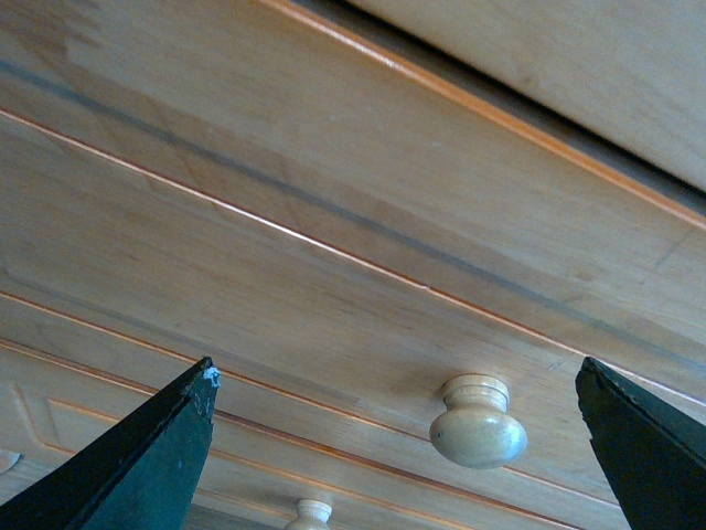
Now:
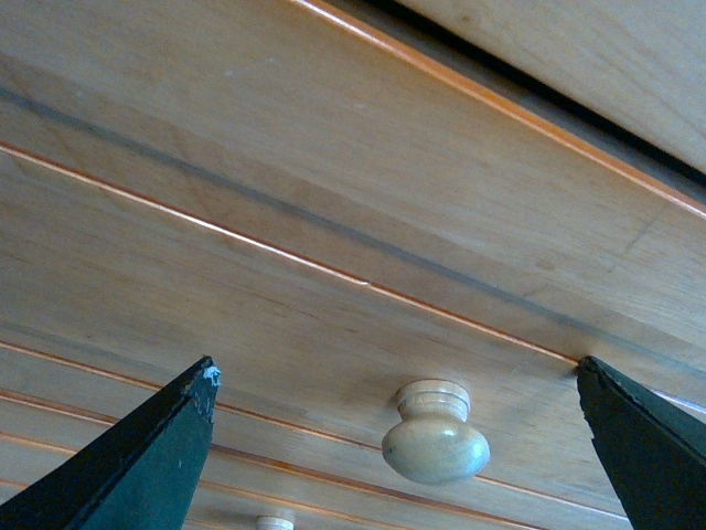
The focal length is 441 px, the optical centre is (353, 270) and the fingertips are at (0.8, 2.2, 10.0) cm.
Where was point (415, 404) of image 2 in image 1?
[460, 395]
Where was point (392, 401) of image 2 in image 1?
[437, 393]
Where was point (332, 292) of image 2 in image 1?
[395, 293]
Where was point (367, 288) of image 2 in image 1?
[426, 291]
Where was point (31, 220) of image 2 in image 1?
[150, 227]
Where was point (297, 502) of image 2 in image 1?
[337, 487]
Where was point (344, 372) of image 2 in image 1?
[397, 365]
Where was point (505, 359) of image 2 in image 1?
[544, 358]
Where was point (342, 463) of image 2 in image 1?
[385, 450]
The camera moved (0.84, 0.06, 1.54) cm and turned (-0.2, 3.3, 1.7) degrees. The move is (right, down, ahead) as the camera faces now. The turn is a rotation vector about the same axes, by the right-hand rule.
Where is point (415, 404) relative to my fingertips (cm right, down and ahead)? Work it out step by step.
In image 1: (460, 395)
Lens distortion: small
Without the rotation = (460, 395) rotated by (0.2, -3.3, -1.7) degrees = (437, 389)
Disparity in x = 437 − 415 = 22 px
Pixels from centre = 437 − 353 = 84 px
Depth = (focal length × move right − pixels from centre × move ahead) / disparity = (441 × 0.84 − 84 × 1.54) / 22 = (370.44 − 129.36) / 22 = 241.08 / 22 = 11.0 cm
Right of the camera = (x − centre x) × depth / focal length = (415 − 353) × 11.0 / 441 = 1.5 cm
Down from the camera = (y − centre y) × depth / focal length = (404 − 270) × 11.0 / 441 = 3.3 cm
From the fingertips = (right, down, depth) − fingertips = (1.5, 3.3, 11.0) − (0.8, 2.2, 10.0) = (0.7, 1.1, 1.0) cm
If I closed now, would that point be between the fingertips? maybe
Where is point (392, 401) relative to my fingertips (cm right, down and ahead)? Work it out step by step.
In image 1: (437, 393)
Lens distortion: small
Without the rotation = (437, 393) rotated by (0.2, -3.3, -1.7) degrees = (414, 388)
Disparity in x = 414 − 392 = 22 px
Pixels from centre = 414 − 353 = 61 px
Depth = (focal length × move right − pixels from centre × move ahead) / disparity = (441 × 0.84 − 61 × 1.54) / 22 = (370.44 − 93.94) / 22 = 276.5 / 22 = 12.6 cm
Right of the camera = (x − centre x) × depth / focal length = (392 − 353) × 12.6 / 441 = 1.1 cm
Down from the camera = (y − centre y) × depth / focal length = (401 − 270) × 12.6 / 441 = 3.7 cm
From the fingertips = (right, down, depth) − fingertips = (1.1, 3.7, 12.6) − (0.8, 2.2, 10.0) = (0.3, 1.5, 2.6) cm
If I closed now, would that point be between the fingertips? no
